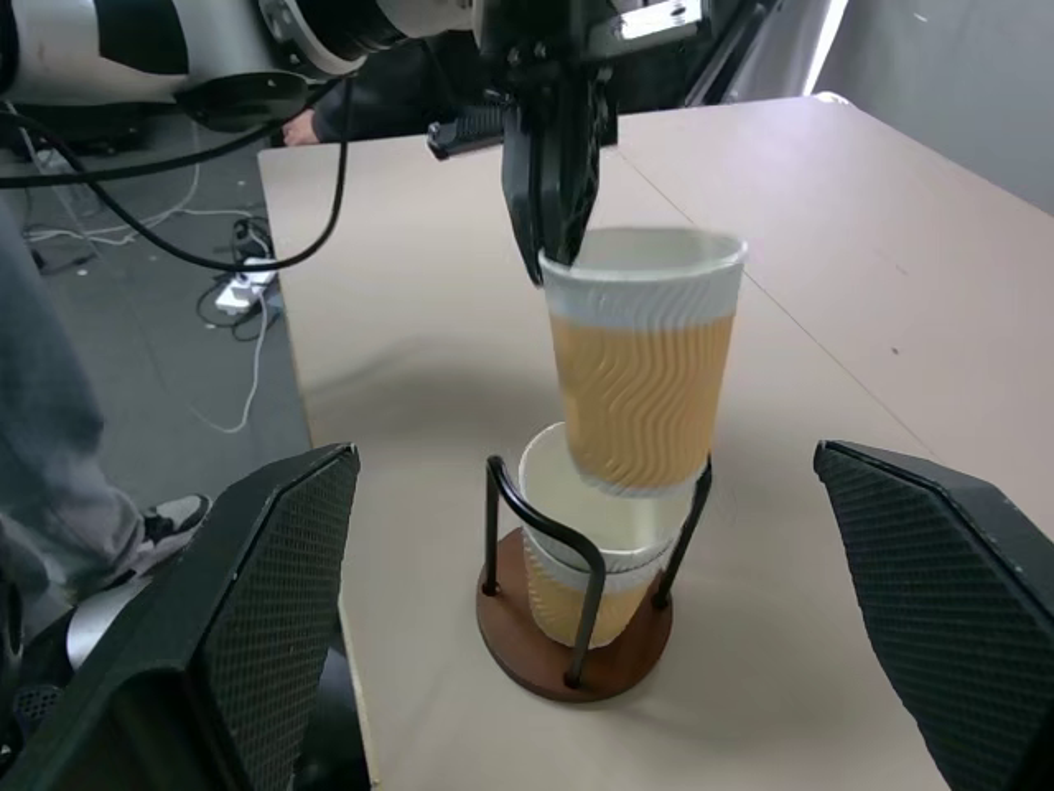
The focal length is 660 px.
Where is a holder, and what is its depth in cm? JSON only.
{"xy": [532, 659], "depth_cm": 31.8}
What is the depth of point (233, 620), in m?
0.062
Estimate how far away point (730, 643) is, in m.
0.335
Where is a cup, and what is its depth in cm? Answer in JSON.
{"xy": [643, 312], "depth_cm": 19.7}
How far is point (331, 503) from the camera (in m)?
0.091
